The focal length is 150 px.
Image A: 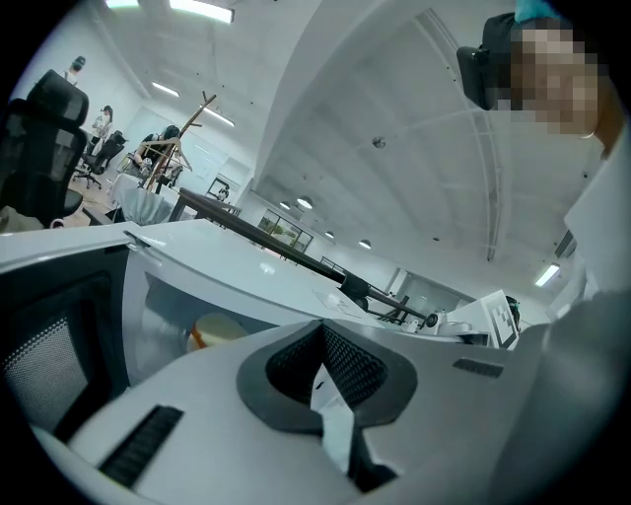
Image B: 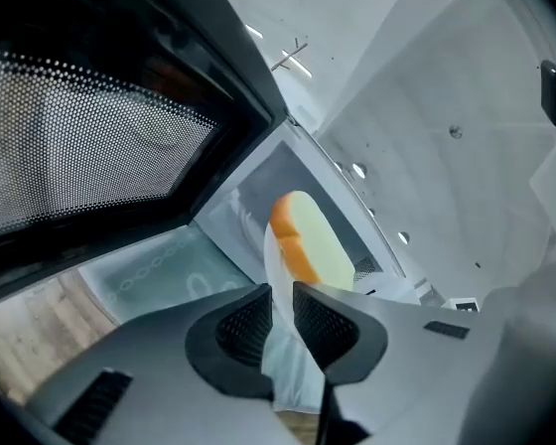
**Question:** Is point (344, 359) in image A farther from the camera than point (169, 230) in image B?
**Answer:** No

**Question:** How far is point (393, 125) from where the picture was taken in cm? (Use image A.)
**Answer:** 182

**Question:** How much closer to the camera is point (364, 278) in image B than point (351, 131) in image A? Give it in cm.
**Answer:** 207

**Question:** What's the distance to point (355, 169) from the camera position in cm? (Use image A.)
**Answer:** 315

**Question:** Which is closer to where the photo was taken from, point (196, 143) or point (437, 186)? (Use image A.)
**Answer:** point (437, 186)

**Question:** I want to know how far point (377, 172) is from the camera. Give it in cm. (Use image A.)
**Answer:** 292

